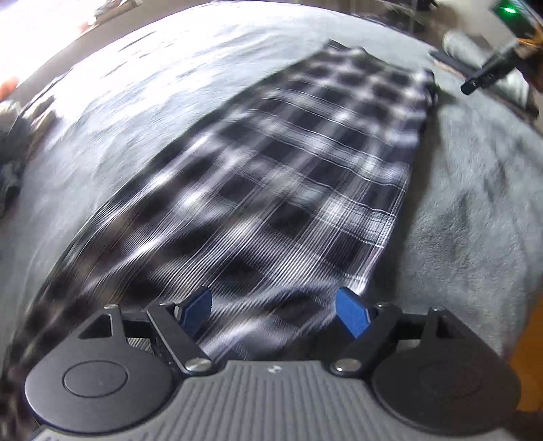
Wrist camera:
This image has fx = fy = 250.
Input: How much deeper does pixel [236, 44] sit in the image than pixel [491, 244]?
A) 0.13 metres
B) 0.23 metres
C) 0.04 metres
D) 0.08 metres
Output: B)
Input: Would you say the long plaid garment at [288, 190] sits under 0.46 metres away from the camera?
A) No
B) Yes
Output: B)
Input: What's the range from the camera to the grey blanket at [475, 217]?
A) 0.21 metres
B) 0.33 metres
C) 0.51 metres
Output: A)
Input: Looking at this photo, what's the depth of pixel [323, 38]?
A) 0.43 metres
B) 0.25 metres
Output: A)
